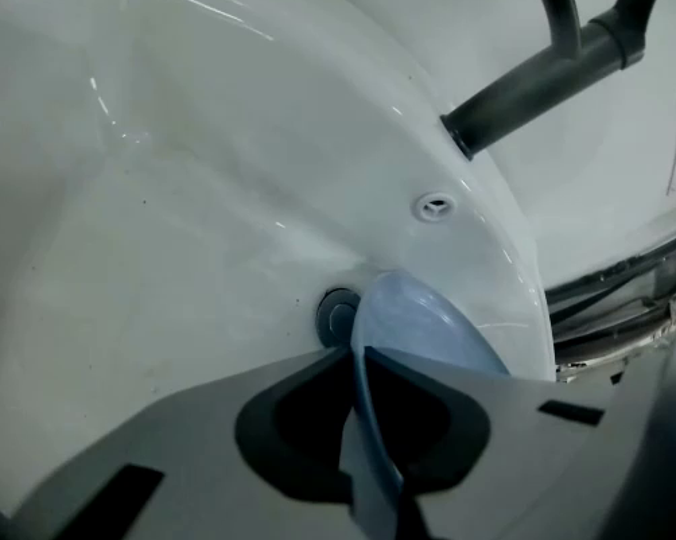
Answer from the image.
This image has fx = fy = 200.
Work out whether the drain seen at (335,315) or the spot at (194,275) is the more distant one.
The drain seen at (335,315) is farther.

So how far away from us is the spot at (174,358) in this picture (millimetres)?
The camera is 98mm from the spot at (174,358).

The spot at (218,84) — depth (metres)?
Close to 0.074m.

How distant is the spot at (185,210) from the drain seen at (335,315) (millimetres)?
Approximately 134mm.

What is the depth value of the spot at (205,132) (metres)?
It's about 0.095m away.

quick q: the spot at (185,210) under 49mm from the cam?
no

